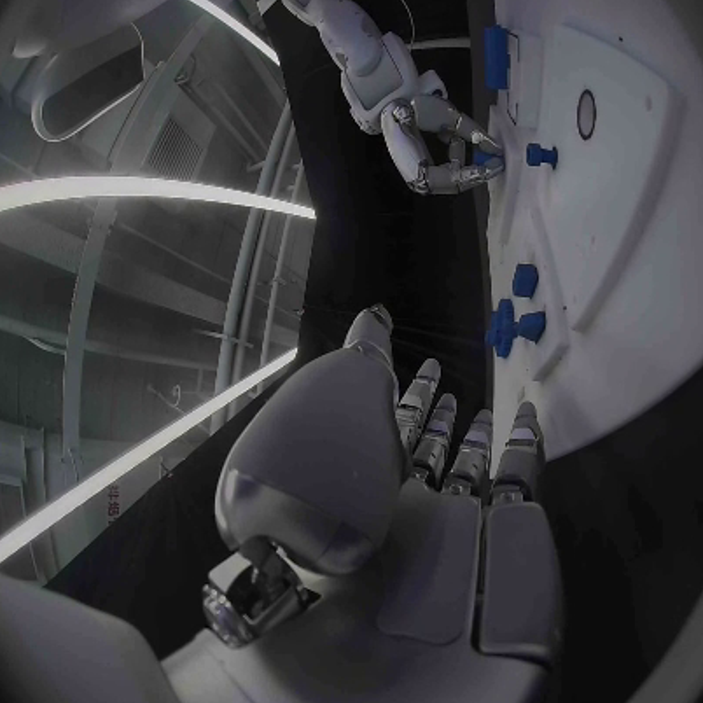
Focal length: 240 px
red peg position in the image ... can't see any red peg
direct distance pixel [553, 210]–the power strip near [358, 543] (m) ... not found
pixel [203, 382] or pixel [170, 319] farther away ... pixel [203, 382]
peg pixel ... [539, 154]
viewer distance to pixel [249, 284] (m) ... 2.27
